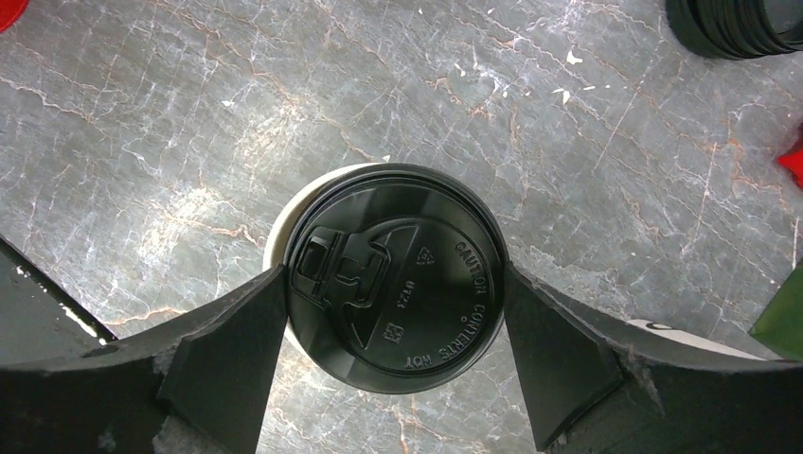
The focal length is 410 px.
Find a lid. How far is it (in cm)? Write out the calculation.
Location: (397, 253)
Edges: (396, 164), (396, 392)
Size in the image = 392 - 164 = 228 px
Real size ≈ 8.6 cm
Depth = focal length * real size / size in the image = 410 * 8.6 / 228 = 15.5 cm
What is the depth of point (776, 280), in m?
0.306
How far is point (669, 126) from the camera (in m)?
0.284
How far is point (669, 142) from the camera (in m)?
0.286
